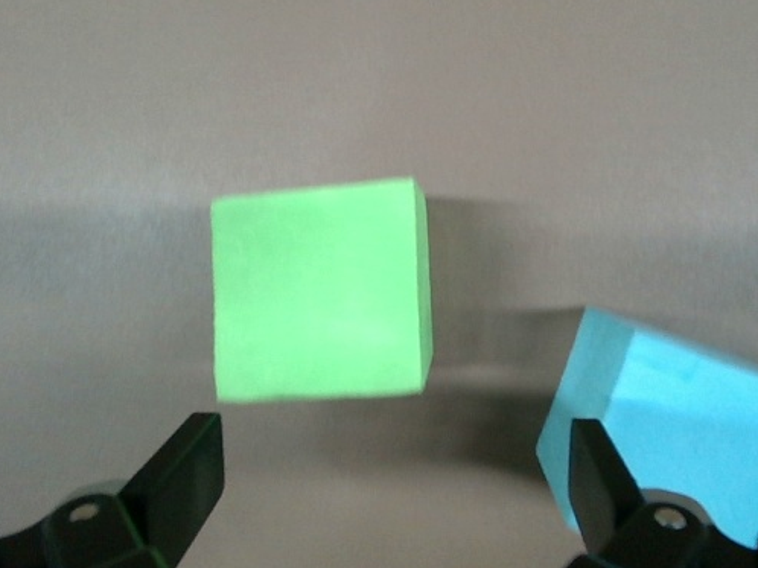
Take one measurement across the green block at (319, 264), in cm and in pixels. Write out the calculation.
Physical size ≈ 5.9 cm
Opposite edges: (316, 188), (325, 396)
Apparent size = √((325 − 316)² + (396 − 188)²) = 208 px
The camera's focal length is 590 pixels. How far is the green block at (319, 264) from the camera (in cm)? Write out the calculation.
Distance = focal length × physical size / apparent size = 590 × 5.9 / 208 = 16.7 cm
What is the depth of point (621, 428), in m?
0.162
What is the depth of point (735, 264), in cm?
22.0
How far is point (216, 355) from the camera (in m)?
0.168
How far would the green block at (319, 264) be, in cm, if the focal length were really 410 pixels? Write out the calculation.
Distance = focal length × physical size / apparent size = 410 × 5.9 / 208 = 11.6 cm
